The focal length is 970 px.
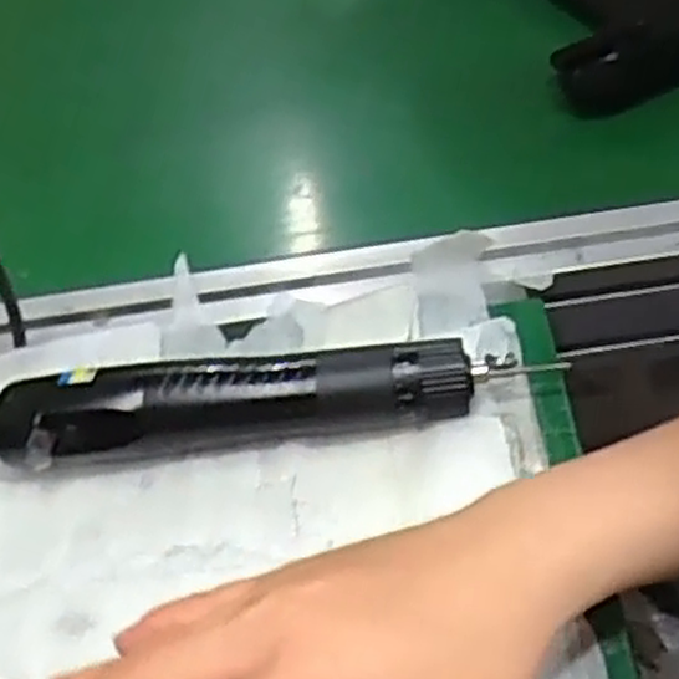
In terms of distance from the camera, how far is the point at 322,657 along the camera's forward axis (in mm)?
274

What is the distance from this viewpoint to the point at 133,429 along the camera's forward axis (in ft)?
1.364

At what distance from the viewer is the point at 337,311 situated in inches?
18.40

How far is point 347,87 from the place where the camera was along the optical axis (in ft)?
2.751

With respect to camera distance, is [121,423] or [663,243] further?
[663,243]

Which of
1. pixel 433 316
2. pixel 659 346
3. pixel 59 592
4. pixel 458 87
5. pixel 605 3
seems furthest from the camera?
pixel 458 87

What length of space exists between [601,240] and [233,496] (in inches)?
8.66

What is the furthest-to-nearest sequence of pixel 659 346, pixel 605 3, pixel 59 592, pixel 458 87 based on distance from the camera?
pixel 458 87 → pixel 605 3 → pixel 659 346 → pixel 59 592

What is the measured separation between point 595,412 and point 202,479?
239 mm

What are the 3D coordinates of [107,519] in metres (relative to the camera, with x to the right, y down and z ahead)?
(-0.093, 0.072, 0.415)

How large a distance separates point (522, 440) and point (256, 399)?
0.113 m

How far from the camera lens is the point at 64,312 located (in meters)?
0.521

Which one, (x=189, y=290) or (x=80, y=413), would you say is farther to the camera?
(x=189, y=290)

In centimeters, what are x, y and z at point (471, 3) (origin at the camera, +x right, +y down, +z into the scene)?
(10.0, -25.6, 71.2)

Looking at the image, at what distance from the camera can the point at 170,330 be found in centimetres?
48.8

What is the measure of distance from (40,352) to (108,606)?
14.2 centimetres

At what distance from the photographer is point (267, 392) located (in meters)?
0.414

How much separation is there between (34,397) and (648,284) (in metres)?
0.293

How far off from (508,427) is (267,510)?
104 millimetres

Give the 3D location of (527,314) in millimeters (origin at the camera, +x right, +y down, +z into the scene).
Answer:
(91, -12, 463)

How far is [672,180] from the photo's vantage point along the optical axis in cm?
61.9

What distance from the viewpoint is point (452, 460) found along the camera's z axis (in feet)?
1.348

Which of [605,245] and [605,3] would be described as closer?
[605,245]
